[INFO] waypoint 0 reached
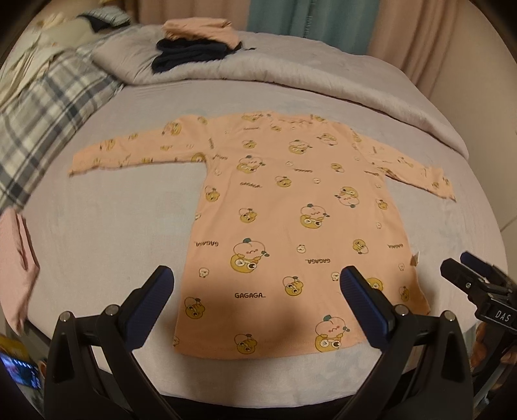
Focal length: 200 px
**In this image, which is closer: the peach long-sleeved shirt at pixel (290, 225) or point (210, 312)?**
point (210, 312)

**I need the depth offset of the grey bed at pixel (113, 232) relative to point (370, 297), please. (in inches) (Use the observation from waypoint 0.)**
6.4

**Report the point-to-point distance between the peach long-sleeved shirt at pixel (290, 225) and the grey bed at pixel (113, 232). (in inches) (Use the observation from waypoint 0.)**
10.2

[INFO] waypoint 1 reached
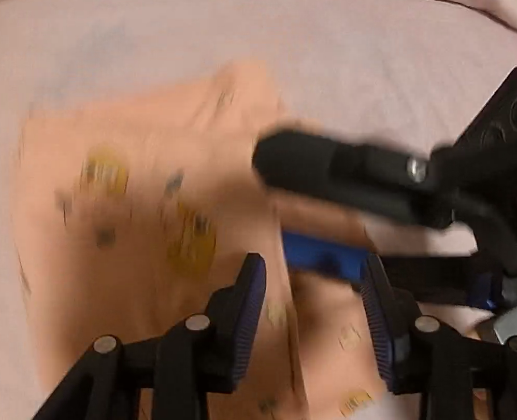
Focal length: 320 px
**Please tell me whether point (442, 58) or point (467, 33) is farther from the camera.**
point (467, 33)

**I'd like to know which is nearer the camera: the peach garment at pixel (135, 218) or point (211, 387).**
point (211, 387)

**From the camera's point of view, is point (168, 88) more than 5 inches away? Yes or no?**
Yes.

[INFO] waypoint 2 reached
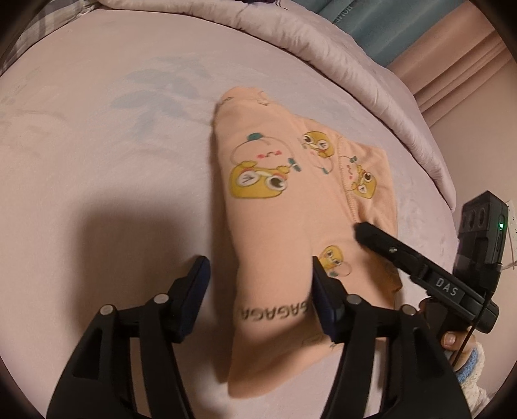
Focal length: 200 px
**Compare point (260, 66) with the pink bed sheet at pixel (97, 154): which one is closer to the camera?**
pink bed sheet at pixel (97, 154)

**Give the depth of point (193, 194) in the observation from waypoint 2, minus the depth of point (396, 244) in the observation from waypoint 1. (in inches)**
-2.3

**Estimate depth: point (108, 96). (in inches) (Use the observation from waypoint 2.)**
5.0

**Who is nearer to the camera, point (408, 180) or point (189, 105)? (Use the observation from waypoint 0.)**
point (408, 180)

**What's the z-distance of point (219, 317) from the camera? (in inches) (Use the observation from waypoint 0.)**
7.7

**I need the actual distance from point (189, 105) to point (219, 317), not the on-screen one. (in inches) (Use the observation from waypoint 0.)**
18.5

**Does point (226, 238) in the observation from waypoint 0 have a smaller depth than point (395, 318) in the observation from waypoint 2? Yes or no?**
No.

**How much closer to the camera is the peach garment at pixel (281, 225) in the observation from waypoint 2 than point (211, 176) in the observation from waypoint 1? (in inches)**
3.1

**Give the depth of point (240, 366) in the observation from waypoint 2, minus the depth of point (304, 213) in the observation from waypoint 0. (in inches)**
-7.9

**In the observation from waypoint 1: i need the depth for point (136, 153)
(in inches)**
6.9

